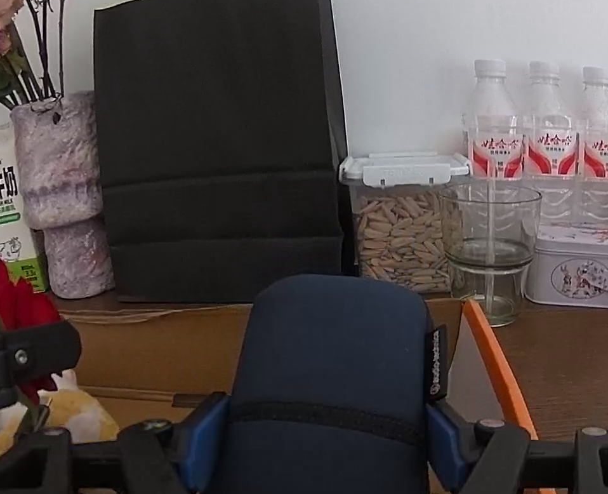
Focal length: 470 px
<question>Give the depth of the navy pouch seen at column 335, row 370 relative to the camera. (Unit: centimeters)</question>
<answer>approximately 12.6 centimeters</answer>
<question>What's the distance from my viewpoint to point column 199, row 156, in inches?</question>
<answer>approximately 17.7 inches</answer>
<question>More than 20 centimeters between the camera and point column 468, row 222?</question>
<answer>yes</answer>
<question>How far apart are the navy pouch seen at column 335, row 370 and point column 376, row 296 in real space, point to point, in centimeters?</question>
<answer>approximately 3.2 centimeters</answer>
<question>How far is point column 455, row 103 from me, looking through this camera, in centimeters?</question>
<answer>approximately 48.9 centimeters</answer>
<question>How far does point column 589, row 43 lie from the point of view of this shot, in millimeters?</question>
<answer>approximately 431 millimeters</answer>
